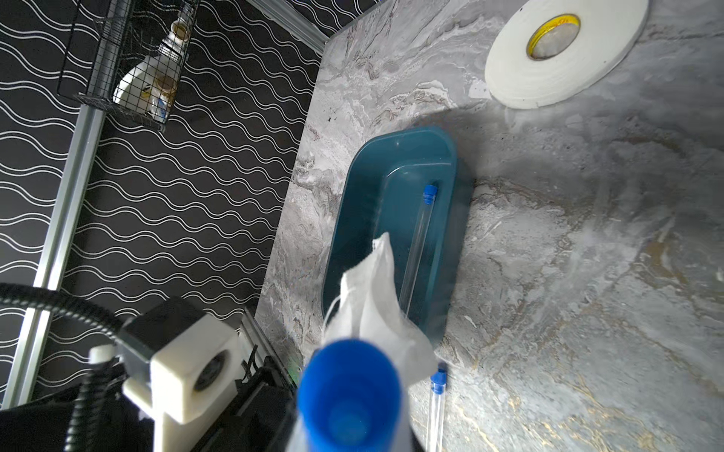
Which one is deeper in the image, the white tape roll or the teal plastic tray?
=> teal plastic tray
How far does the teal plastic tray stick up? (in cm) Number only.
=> 7
